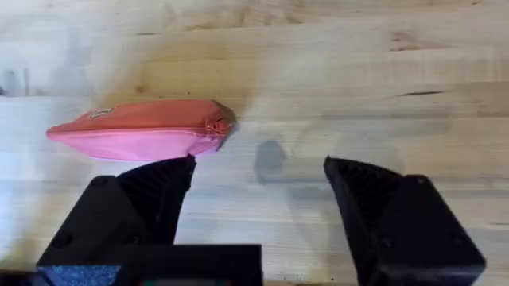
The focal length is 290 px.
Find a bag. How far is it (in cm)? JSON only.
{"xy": [154, 130], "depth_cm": 35.3}
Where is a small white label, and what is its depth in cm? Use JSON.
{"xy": [101, 112], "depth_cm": 39.4}
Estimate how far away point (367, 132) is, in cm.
40.2
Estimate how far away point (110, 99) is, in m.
0.457
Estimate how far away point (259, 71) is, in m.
0.423
